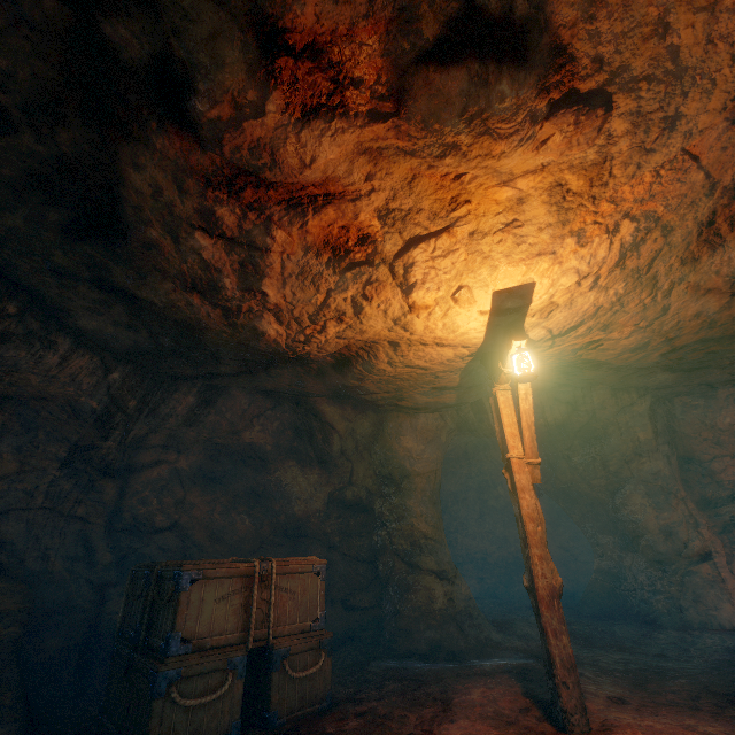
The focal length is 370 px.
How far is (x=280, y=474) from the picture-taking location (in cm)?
915

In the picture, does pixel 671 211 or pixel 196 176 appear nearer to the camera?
pixel 196 176

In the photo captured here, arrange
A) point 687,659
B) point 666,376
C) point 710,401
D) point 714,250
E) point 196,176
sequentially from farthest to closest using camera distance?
point 710,401 > point 666,376 > point 687,659 > point 714,250 > point 196,176

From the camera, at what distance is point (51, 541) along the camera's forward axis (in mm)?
6441

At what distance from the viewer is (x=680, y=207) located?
4348mm

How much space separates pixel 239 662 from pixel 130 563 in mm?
4835

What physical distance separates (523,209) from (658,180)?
1.54 m

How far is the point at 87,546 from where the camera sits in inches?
277

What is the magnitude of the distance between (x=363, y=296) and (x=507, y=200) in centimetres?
189

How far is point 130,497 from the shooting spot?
24.8 ft

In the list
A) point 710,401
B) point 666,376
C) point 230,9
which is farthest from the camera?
point 710,401

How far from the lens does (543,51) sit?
270cm

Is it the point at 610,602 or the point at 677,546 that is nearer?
the point at 677,546

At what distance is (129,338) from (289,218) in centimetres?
397

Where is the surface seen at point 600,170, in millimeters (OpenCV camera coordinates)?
(2374, -2011, 3752)

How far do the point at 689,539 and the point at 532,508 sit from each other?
6.89 metres

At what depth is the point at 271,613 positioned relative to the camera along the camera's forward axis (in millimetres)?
4598

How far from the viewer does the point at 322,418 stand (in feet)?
29.5

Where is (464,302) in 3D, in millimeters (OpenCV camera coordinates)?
(1275, -852, 4828)

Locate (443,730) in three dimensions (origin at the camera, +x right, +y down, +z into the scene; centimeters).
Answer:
(84, 400, 404)

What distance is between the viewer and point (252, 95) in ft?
8.43

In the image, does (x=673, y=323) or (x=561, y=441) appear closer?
(x=673, y=323)

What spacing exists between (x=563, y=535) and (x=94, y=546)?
56.4ft
